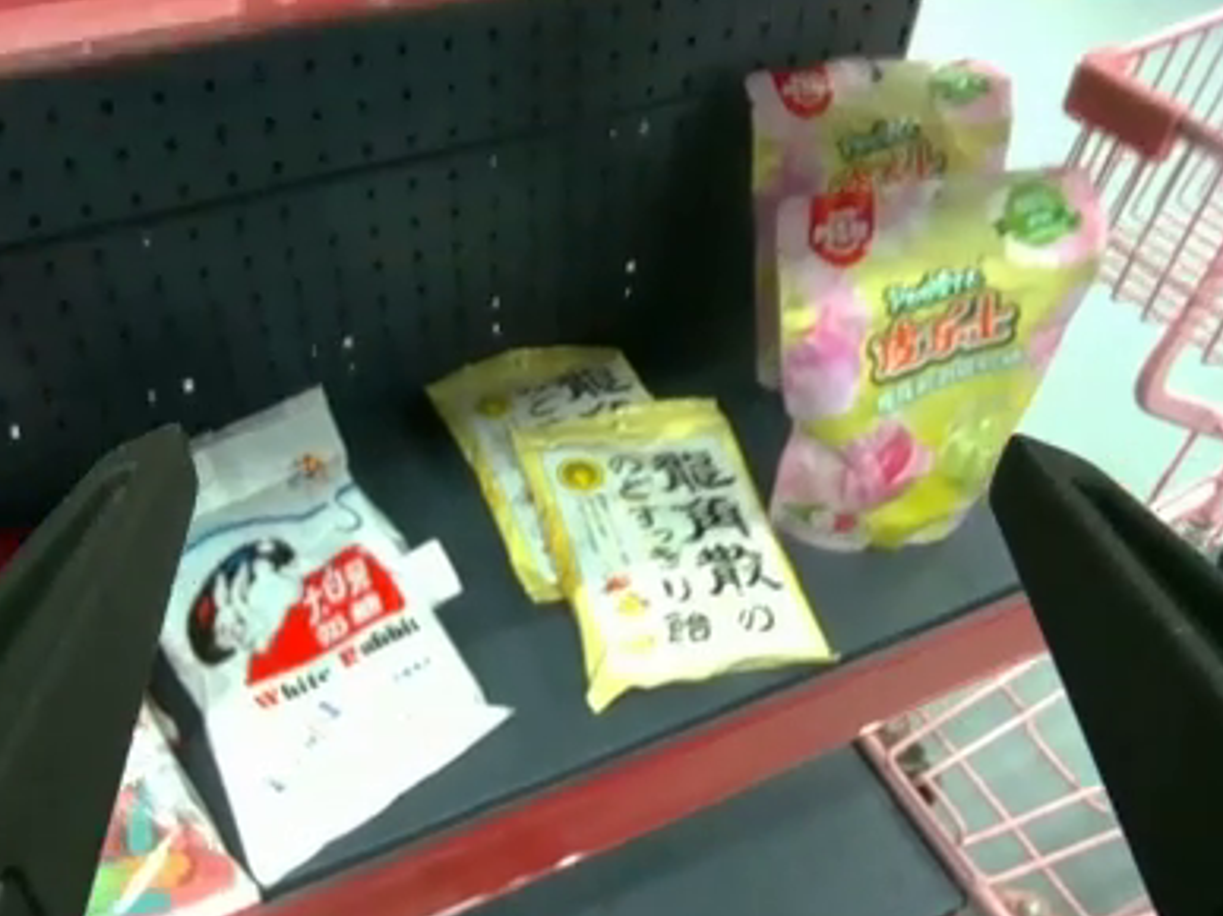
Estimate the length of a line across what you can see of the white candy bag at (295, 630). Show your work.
Actual span ≈ 12.5 cm
Edge pixels: (187, 688), (419, 566)
Span in pixels = sqrt((419 - 187)^2 + (688 - 566)^2) = 262 px
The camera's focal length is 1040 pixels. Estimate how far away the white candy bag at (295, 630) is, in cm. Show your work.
Distance = focal length * actual span / span in pixels = 1040 * 12.5 / 262 = 49.6 cm
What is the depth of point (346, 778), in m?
0.473
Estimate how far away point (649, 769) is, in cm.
50.9
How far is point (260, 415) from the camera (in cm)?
61.2
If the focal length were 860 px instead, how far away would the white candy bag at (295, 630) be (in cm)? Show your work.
Distance = focal length * actual span / span in pixels = 860 * 12.5 / 262 = 41.0 cm
